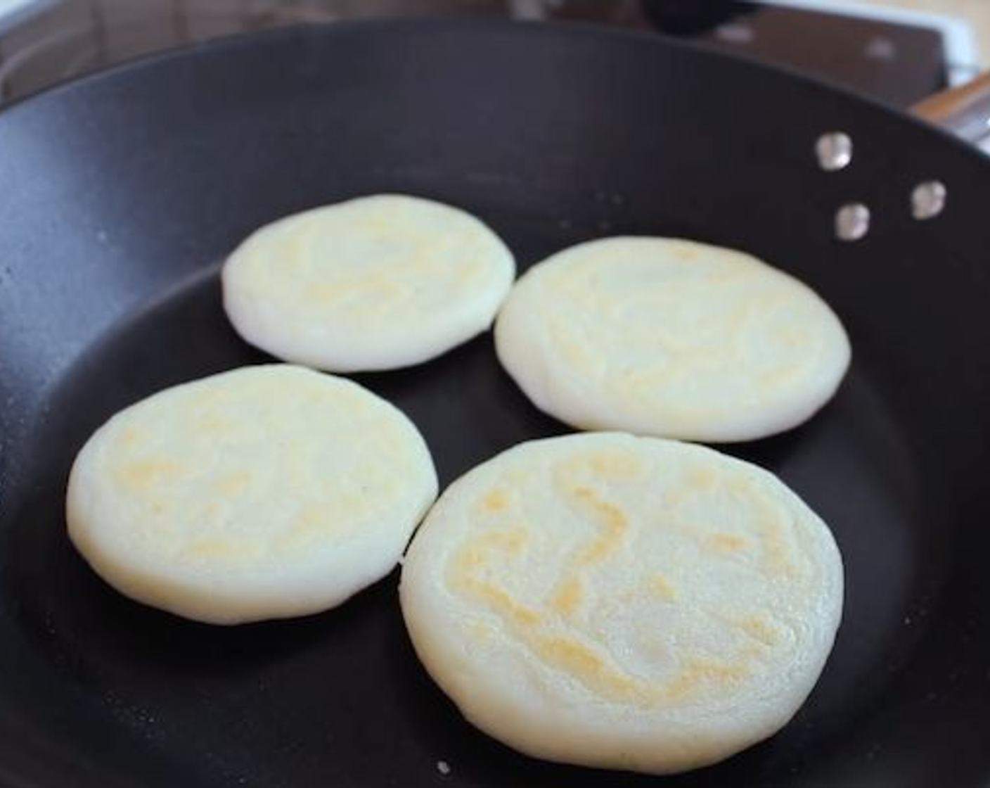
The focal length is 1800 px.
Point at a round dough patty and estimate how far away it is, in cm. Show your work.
Position in the image: (623, 600)
Opposite edges: (400, 588), (839, 615)
Apparent size = √((839 - 400)² + (615 - 588)²) = 440 px
Real size ≈ 9.9 cm
Distance from the camera = focal length · real size / apparent size = 1800 · 9.9 / 440 = 40.5 cm
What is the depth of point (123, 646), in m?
0.415
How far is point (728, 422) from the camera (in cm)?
46.1
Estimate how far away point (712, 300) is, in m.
0.500
